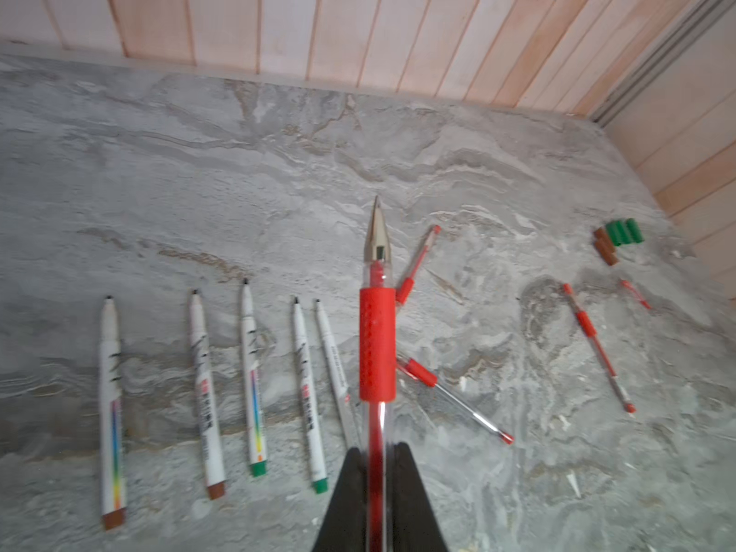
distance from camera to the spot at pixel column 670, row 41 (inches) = 23.7
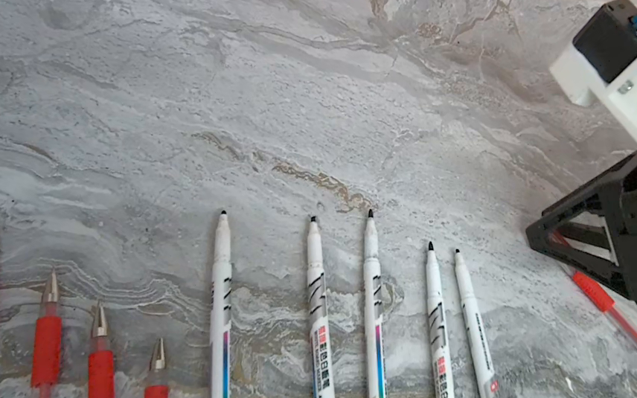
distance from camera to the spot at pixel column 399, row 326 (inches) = 11.3
